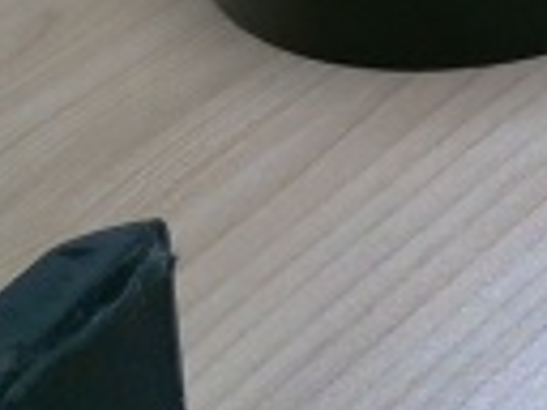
Query: how far is it pixel x=502, y=130 to pixel x=155, y=185
Measure in millimeters. No need to be exact.
Result: That's roughly 74mm.
Query: What's the distance from my viewpoint to pixel x=502, y=130, in millimeters? No need to be exact.
Result: Around 188mm.
Query: How far is pixel x=378, y=155 from me, looking through this camera, in millimeters? No need to be exact.
Result: It's roughly 192mm from the lens.
Query: For this image, determine the depth of pixel x=198, y=23. Measure in millimeters. No need to be exact.
Result: Its depth is about 242mm.
Query: Along the viewing direction, how far away is pixel x=155, y=185, in millimeters? No need to be exact.
Result: Roughly 203mm from the viewpoint.
Query: Of pixel x=151, y=241 and pixel x=544, y=279, which is a longer way from the camera?
Result: Pixel x=544, y=279 is more distant.
Query: What's the depth to pixel x=510, y=32, in millimeters? No need to be exact.
Result: 197mm.
